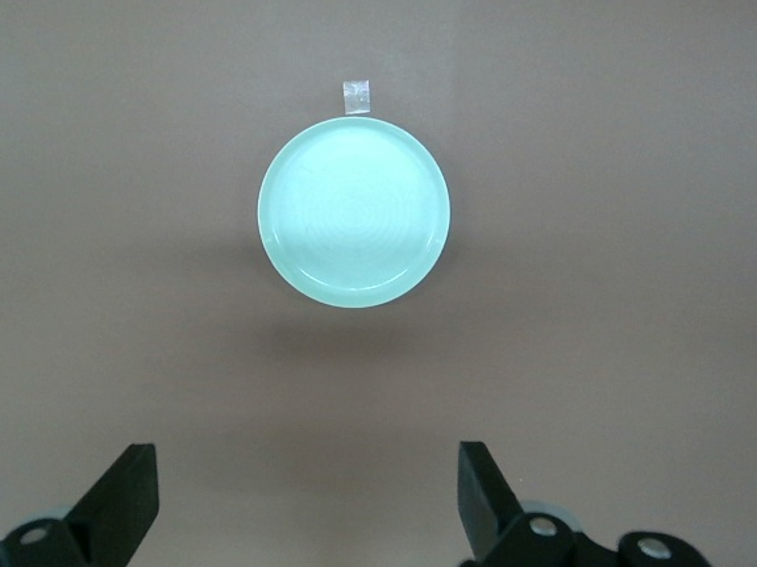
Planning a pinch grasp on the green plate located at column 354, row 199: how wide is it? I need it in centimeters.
18.4 centimeters.
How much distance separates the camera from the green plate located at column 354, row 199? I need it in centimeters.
50.1 centimeters.
